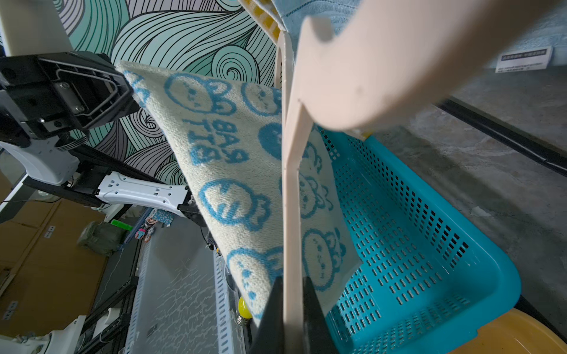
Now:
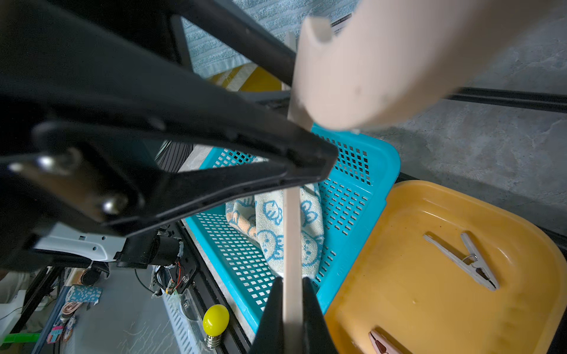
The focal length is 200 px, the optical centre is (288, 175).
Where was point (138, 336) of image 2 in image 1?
[189, 272]
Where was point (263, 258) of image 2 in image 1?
hidden
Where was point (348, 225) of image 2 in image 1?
[406, 295]
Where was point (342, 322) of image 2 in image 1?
out of view
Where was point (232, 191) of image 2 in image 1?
moved
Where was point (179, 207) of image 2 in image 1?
moved
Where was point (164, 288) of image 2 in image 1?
[215, 247]
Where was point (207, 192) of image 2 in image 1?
moved
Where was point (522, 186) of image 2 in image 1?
out of view
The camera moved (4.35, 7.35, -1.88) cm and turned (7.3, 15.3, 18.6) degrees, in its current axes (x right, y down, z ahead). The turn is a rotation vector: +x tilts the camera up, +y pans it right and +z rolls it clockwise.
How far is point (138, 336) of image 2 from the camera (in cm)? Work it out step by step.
In image 1: (189, 272)
Lens distortion: small, but non-square pixels can throw off triangulation
Depth ≈ 46.3 cm
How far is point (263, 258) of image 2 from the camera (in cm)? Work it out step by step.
In image 1: hidden, so can't triangulate
Depth ≈ 36.5 cm
